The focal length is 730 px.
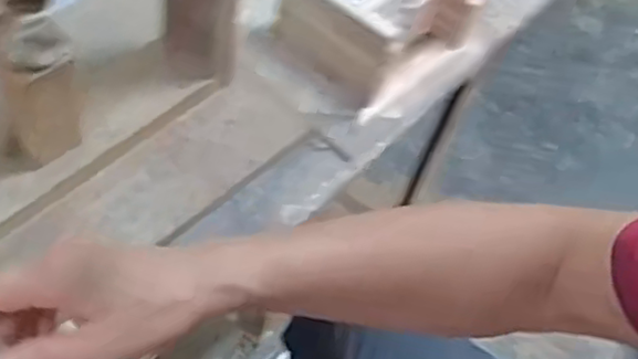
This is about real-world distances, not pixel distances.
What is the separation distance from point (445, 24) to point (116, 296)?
0.526m

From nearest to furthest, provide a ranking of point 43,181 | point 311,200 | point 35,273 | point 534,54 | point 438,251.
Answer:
point 35,273
point 438,251
point 43,181
point 311,200
point 534,54

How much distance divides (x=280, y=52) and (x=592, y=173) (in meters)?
1.004

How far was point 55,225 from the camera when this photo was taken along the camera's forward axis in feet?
2.018

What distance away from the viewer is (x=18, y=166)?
2.076 ft

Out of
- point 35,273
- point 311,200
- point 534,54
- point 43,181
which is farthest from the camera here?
point 534,54

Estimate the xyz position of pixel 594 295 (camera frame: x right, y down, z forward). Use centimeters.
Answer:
(16.0, 7.0, 46.3)

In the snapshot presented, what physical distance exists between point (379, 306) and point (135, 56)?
1.303ft

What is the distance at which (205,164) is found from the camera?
0.700 metres

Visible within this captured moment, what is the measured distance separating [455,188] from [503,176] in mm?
113

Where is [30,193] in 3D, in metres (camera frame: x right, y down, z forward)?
(-0.262, 0.013, 0.630)

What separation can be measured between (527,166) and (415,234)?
3.846ft

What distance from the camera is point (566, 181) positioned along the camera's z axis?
159.4 centimetres

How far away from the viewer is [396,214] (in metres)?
0.471

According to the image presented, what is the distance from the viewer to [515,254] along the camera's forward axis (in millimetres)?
466

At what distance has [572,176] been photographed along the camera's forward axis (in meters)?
1.598

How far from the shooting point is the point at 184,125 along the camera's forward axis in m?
0.711

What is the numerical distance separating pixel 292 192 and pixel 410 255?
0.896 feet

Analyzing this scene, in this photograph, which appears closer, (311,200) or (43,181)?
(43,181)

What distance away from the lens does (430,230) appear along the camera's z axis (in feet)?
1.531

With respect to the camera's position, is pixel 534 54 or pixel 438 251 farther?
pixel 534 54

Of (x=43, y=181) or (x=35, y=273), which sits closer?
(x=35, y=273)

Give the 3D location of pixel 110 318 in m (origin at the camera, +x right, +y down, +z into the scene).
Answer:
(-0.120, 0.080, 0.404)
